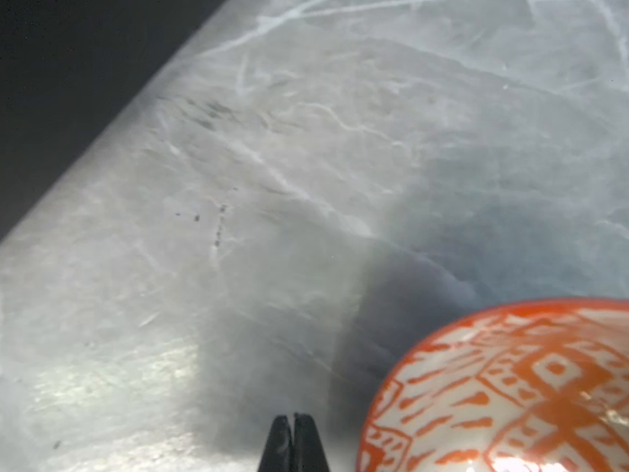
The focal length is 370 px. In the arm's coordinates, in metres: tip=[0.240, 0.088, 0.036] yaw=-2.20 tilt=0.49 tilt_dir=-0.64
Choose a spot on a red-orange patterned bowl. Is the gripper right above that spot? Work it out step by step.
Red-orange patterned bowl: pixel (605, 431)
Where the gripper would land: (288, 389)
Error right in the image ≈ 0.092 m
Error up in the image ≈ -0.006 m
Image right, in the arm's axes = (cos(yaw), sin(yaw)) = (cos(-2.20), sin(-2.20)) = (-0.589, -0.808)
Image up, in the arm's axes = (-sin(yaw), cos(yaw)) = (0.808, -0.589)
Move = error right × image right + error up × image up = 0.092 × (-0.589, -0.808) + (-0.006) × (0.808, -0.589) = (-0.059, -0.071) m
Goal = tip + move = (0.240, 0.088) + (-0.059, -0.071) = (0.181, 0.017) m
Distance to move = √((-0.059)² + (-0.071)²) = 0.092 m
Lined up (within 0.02 m)? 0.092 ≥ 0.02, so no
